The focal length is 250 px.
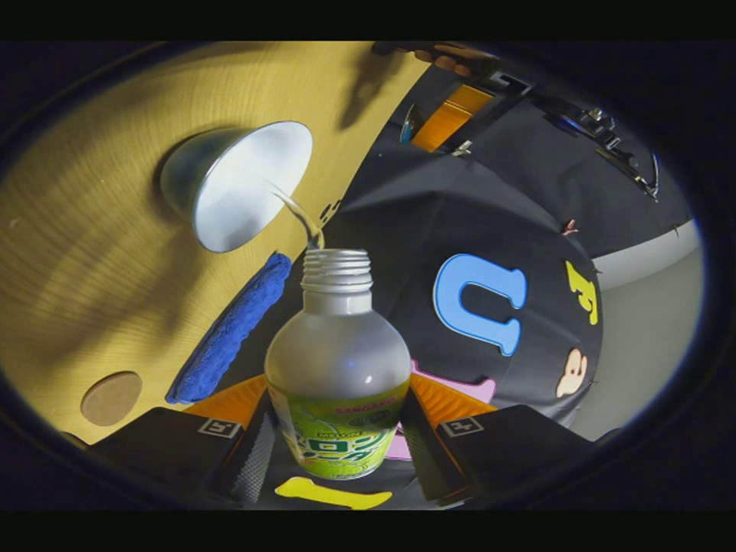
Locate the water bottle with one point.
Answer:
(337, 360)

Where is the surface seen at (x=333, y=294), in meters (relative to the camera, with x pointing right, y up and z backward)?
(-0.013, -0.008, -0.089)

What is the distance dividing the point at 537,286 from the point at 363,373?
671mm

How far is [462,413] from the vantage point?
82 mm

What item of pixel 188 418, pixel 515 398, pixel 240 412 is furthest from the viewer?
pixel 515 398

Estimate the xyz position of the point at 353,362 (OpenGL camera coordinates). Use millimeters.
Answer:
(-5, -34, -80)

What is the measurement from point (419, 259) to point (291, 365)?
1.810 feet

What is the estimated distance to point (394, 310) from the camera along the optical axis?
23.42 inches

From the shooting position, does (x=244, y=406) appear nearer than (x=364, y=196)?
Yes

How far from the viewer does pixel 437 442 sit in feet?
0.21

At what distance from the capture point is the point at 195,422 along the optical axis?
0.186 feet

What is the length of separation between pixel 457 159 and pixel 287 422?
72.2cm

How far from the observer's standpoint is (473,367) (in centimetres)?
53.4

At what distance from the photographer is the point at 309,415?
78mm

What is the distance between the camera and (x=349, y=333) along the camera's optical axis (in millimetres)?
86

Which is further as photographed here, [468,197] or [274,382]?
[468,197]

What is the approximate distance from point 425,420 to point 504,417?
0.111 feet

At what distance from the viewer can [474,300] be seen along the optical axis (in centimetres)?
57.3
